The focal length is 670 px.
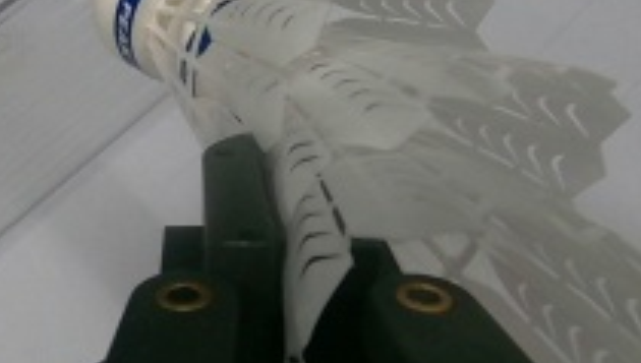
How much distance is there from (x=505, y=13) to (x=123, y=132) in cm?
14.2

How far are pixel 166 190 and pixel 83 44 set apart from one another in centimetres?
8.1

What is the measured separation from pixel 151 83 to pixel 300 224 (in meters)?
0.171

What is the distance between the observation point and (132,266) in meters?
0.205

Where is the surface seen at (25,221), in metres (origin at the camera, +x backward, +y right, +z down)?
(-0.216, -0.101, 0.014)

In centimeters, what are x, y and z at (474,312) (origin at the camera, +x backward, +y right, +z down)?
(-7.5, 1.6, 1.4)

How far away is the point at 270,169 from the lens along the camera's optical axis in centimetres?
10.2

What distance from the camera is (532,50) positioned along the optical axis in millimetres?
239

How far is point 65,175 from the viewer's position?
0.224m

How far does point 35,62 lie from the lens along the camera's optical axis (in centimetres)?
25.2

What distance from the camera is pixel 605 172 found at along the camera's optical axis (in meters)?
0.213

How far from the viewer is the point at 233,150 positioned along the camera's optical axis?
0.346 feet

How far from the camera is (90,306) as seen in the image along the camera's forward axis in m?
0.199

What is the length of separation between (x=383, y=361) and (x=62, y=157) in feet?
0.617

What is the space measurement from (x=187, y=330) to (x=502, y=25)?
0.679 feet

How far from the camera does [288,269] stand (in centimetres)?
8.5

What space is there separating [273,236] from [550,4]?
0.652 feet

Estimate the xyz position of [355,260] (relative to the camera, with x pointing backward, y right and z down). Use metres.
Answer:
(-0.083, 0.004, 0.010)
